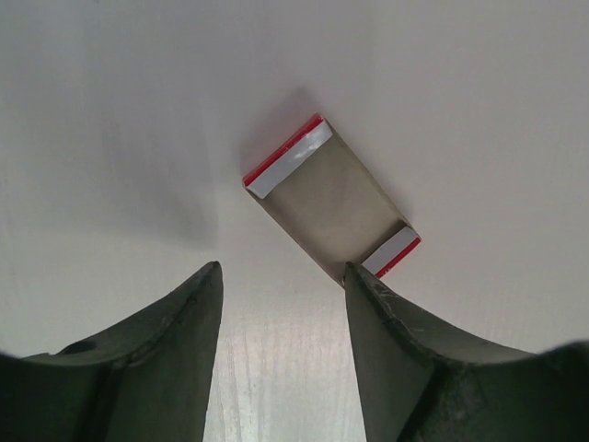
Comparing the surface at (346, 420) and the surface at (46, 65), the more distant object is the surface at (346, 420).
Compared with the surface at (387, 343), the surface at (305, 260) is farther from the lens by 3.3 inches.
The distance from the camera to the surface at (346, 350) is 7.4 inches.
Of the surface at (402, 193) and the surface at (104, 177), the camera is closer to the surface at (104, 177).
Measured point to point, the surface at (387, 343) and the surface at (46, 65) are 5.2 inches apart.
